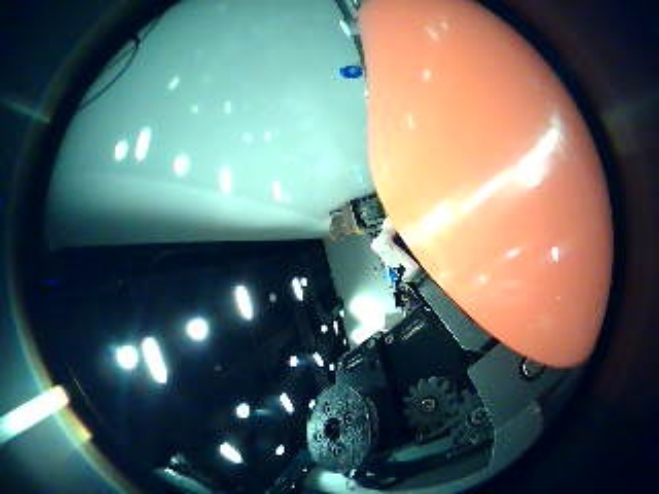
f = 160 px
more distant of the spot at pixel x=307, y=338 / the spot at pixel x=248, y=367: spot at pixel x=307, y=338
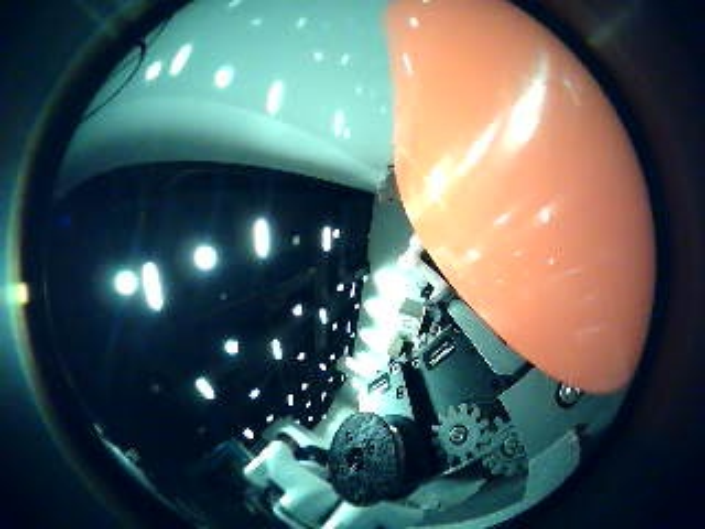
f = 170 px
more distant of the spot at pixel x=219, y=340 / the spot at pixel x=384, y=303: spot at pixel x=384, y=303
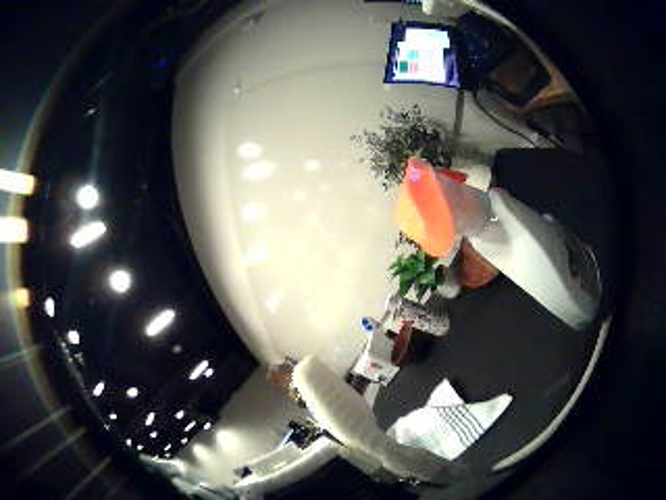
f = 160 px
more distant of the spot at pixel x=282, y=284 / the spot at pixel x=383, y=376: spot at pixel x=282, y=284
